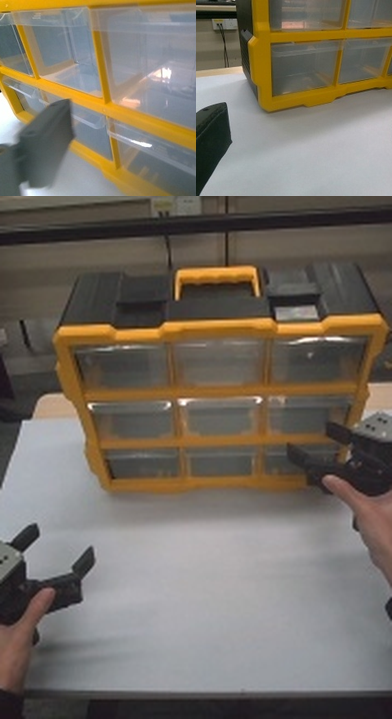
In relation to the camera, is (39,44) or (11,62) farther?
(11,62)

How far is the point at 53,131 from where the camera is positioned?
78 mm

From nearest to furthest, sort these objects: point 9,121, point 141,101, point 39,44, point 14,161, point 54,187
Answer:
1. point 14,161
2. point 141,101
3. point 39,44
4. point 54,187
5. point 9,121

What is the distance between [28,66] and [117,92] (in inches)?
5.72

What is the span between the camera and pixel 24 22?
187 mm

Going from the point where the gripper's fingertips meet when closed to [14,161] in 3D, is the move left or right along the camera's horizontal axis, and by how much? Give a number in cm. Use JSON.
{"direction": "left", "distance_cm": 5.3}

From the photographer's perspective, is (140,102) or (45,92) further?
(45,92)

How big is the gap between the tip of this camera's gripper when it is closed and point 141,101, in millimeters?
37

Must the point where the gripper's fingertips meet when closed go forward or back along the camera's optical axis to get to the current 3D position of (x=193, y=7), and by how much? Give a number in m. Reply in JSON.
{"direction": "back", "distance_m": 0.029}

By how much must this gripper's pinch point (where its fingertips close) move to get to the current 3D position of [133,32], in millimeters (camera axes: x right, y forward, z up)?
(-1, 1, 51)

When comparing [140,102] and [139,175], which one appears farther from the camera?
[139,175]

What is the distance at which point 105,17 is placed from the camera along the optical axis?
122mm

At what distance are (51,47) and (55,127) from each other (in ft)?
0.462

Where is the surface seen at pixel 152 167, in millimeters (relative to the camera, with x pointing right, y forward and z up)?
(56, 177, -72)

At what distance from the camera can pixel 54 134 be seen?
7.9 cm

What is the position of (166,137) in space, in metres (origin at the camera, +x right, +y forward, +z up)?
(0.051, 0.127, -0.030)

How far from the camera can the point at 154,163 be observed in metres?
0.171

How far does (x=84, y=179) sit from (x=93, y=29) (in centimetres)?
19.0

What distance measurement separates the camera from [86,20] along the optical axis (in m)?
0.134

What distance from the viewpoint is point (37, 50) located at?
22.0 centimetres

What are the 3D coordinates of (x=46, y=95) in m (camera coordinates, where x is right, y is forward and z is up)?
(-0.067, 0.245, 0.004)

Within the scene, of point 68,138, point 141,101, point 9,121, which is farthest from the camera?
point 9,121

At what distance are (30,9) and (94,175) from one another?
20.7 cm

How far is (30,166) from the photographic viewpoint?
7.0 cm

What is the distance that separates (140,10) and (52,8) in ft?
0.277

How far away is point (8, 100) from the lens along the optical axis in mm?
360
